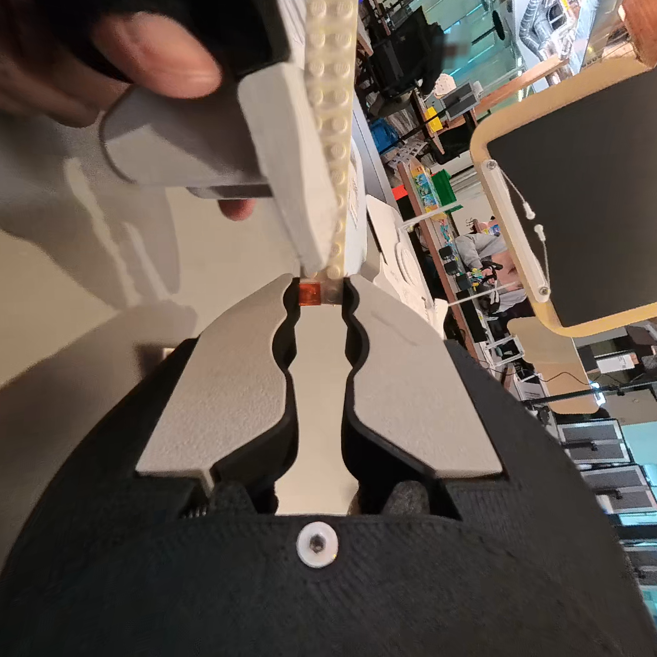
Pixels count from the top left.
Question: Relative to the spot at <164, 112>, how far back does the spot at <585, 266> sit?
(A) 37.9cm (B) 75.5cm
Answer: (A)

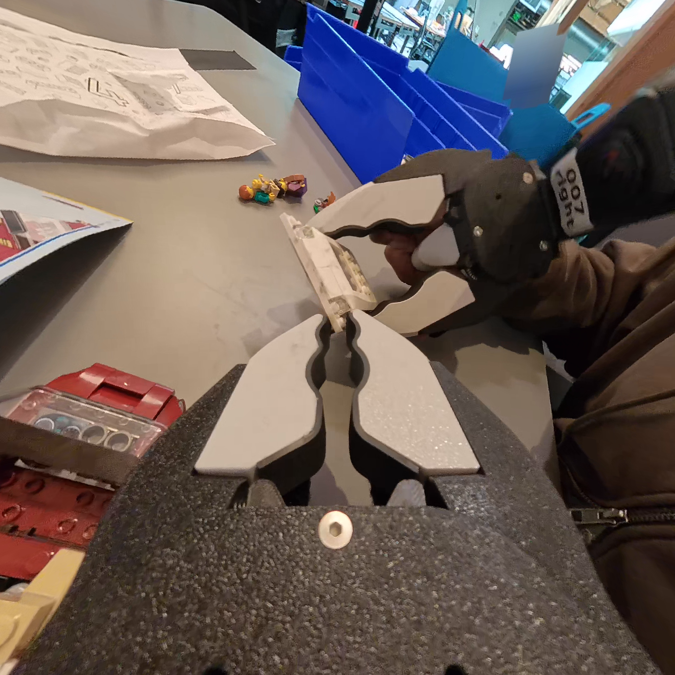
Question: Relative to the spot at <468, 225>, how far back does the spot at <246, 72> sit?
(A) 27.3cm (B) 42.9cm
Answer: (A)

